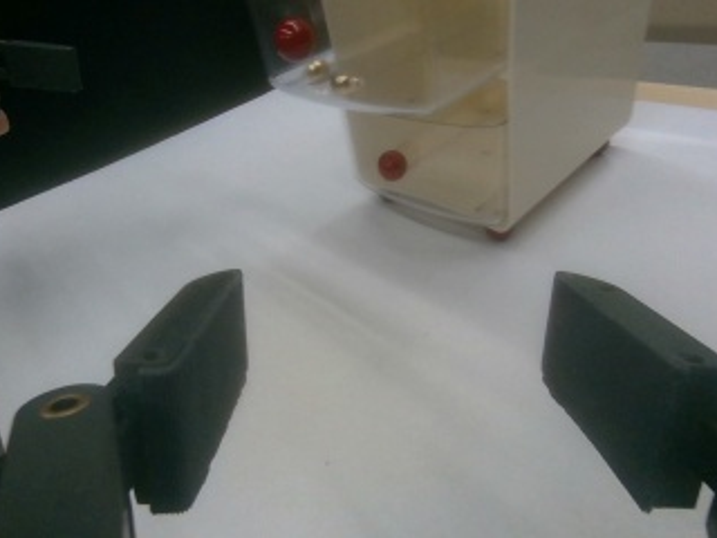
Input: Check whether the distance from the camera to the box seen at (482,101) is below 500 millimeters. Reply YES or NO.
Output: YES
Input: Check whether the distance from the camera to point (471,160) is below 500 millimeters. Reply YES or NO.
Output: YES
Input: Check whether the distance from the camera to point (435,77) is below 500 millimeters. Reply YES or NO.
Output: YES
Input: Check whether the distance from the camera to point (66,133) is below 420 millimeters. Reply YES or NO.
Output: NO
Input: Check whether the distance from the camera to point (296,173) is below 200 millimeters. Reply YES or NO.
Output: NO
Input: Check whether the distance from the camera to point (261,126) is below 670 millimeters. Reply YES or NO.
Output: YES
